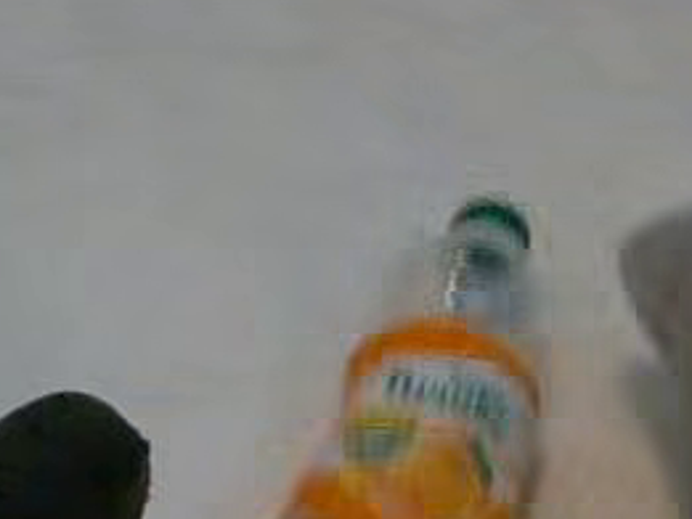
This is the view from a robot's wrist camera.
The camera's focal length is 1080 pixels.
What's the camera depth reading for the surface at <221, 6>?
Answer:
~21.9 inches.
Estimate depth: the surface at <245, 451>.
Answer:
~12.5 inches.
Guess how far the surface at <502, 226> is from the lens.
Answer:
~13.9 inches.
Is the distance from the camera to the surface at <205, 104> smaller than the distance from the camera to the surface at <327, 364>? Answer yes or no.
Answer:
No.
